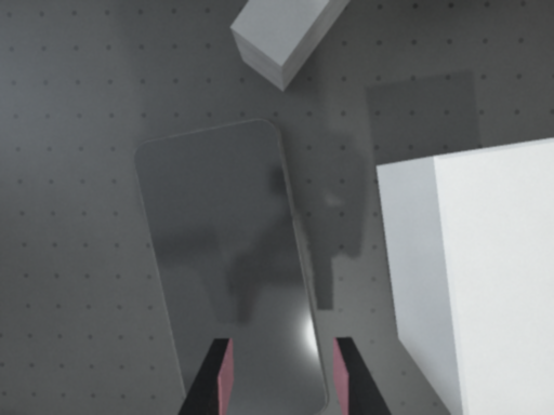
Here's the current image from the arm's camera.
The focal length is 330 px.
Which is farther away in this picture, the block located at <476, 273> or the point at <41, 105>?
point at <41, 105>

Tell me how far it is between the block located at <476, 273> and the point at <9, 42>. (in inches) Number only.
8.9

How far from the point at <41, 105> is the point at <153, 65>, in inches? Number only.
2.4

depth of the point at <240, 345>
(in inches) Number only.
6.3

